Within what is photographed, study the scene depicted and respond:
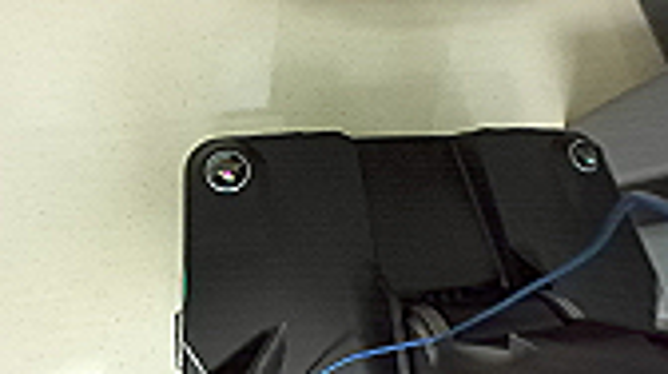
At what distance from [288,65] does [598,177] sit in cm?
64.1

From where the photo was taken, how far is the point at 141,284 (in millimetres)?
657

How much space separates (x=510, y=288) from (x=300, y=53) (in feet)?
2.167

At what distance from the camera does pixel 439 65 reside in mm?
924

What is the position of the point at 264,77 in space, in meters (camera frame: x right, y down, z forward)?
(-0.156, -0.246, 0.812)

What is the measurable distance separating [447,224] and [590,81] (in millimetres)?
842

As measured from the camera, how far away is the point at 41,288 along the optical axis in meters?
0.629

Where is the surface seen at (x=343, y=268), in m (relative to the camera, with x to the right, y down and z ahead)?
(0.012, 0.098, 0.433)

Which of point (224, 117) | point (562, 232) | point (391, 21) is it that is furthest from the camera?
point (391, 21)

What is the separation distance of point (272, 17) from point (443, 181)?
590 mm

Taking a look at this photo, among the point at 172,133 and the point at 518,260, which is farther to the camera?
the point at 172,133

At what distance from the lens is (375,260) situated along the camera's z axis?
44.2cm

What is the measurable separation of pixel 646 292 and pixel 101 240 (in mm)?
888

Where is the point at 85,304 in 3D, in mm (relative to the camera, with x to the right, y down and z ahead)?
(-437, 207, 634)

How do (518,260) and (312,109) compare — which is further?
(312,109)

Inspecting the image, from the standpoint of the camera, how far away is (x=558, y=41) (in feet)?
3.394

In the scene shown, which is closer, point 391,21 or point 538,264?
point 538,264

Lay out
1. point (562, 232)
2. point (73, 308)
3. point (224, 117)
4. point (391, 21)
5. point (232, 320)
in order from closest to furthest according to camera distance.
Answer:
1. point (232, 320)
2. point (562, 232)
3. point (73, 308)
4. point (224, 117)
5. point (391, 21)

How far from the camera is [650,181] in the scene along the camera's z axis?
800mm

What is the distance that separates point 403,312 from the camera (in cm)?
38.9

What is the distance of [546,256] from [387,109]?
0.489 meters

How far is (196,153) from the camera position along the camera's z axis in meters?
0.452

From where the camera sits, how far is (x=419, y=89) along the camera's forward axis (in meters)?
0.893
